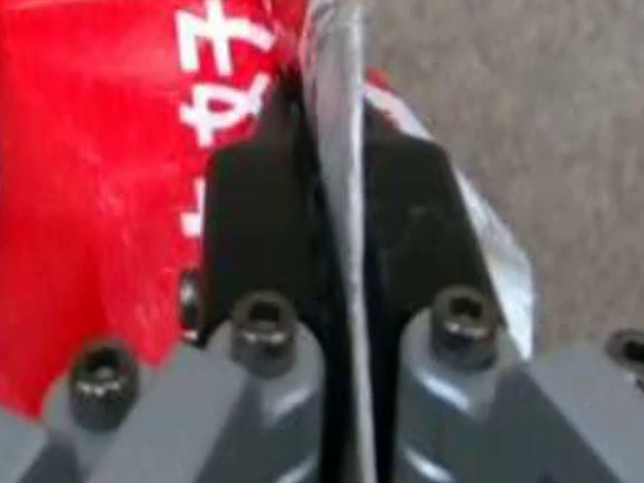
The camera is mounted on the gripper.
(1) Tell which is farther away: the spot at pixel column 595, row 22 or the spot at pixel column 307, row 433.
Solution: spot at pixel column 595, row 22
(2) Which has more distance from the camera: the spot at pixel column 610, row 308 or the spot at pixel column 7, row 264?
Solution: spot at pixel column 610, row 308
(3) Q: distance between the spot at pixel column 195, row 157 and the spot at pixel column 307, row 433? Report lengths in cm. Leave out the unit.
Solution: 5.9
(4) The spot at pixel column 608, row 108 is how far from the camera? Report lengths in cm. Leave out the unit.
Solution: 17.1
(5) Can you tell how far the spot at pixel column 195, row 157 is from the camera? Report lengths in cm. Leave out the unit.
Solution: 14.1
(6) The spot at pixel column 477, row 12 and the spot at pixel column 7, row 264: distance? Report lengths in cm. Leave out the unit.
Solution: 10.3
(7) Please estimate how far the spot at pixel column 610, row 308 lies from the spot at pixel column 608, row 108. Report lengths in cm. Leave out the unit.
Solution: 3.2
